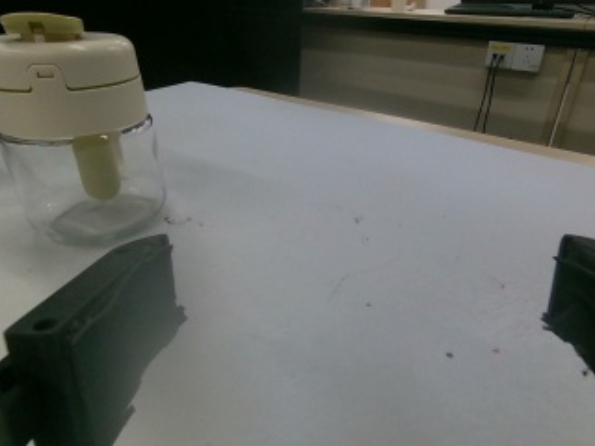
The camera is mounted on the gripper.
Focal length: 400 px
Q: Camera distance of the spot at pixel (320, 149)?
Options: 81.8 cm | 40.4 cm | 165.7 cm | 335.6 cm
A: 40.4 cm
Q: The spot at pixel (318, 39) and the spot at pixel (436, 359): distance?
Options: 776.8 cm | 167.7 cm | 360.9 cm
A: 167.7 cm
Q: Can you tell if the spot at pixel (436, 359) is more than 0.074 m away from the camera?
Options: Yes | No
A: Yes
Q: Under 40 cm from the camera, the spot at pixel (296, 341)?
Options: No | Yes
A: Yes
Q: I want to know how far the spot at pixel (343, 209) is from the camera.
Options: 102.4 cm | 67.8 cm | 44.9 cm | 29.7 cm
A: 29.7 cm
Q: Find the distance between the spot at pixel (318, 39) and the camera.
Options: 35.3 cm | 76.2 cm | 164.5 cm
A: 164.5 cm
